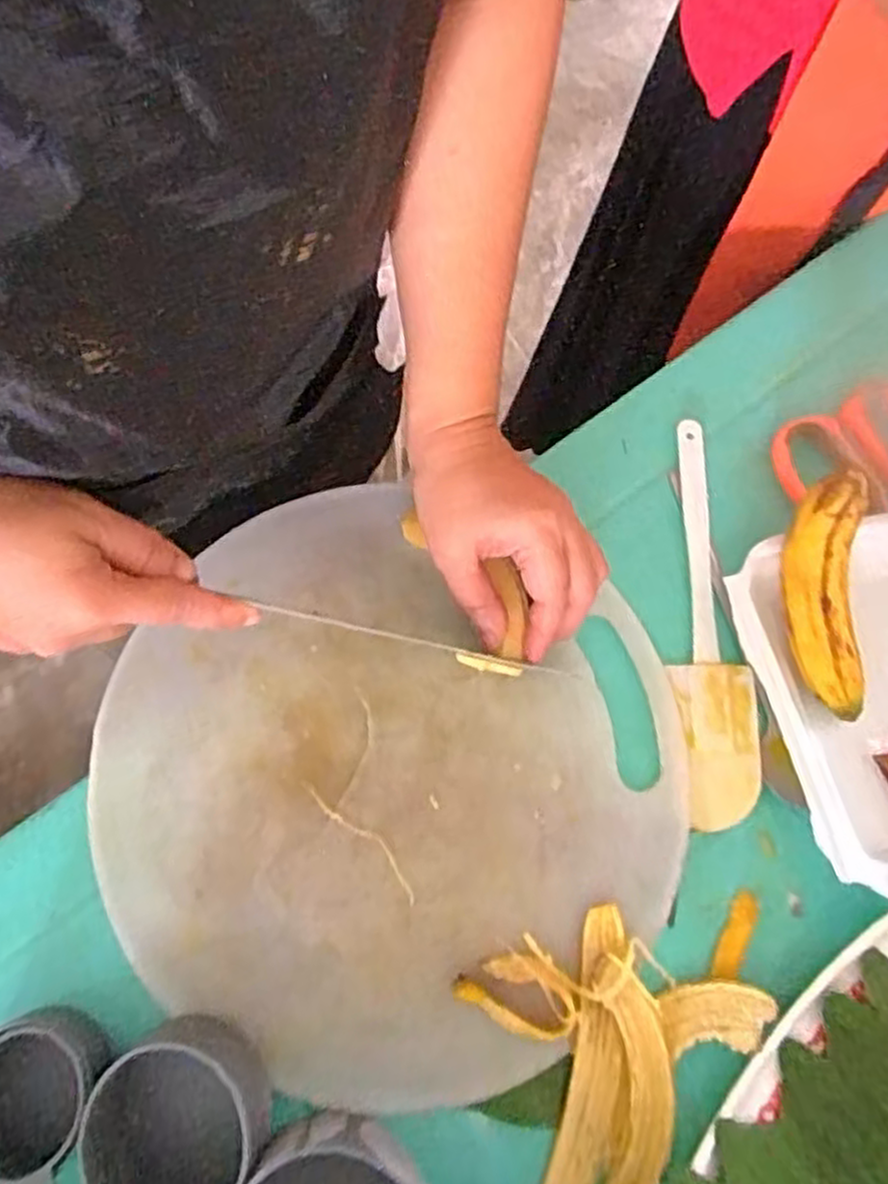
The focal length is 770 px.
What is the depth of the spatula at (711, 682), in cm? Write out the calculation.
Opposite edges: (677, 429), (736, 826)
Physical size ~ 22.4 cm
Apparent size = sqrt((736 - 677)**2 + (826 - 429)**2) = 401 px
Distance from the camera = focal length * physical size / apparent size = 770 * 22.4 / 401 = 43.0 cm
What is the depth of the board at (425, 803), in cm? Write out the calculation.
Opposite edges: (389, 486), (389, 1116)
Physical size ~ 32.3 cm
Apparent size = 1116 - 486 = 630 px
Distance from the camera = focal length * physical size / apparent size = 770 * 32.3 / 630 = 39.5 cm
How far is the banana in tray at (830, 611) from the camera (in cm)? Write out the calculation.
Opposite edges: (850, 469), (844, 720)
Physical size ~ 13.1 cm
Apparent size = sqrt((850 - 844)**2 + (720 - 469)**2) = 251 px
Distance from the camera = focal length * physical size / apparent size = 770 * 13.1 / 251 = 40.2 cm
